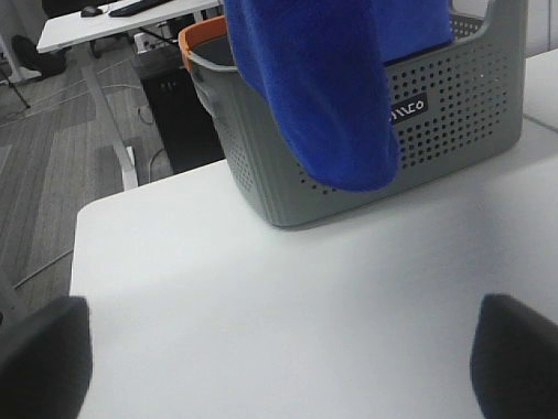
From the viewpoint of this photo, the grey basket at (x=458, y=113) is 554 millimeters away.
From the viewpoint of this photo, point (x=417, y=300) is 471 millimeters away.
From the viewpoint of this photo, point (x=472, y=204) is 567 millimeters away.
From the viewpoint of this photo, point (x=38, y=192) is 2444 millimeters away.
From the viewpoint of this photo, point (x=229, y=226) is 638 millimeters away.
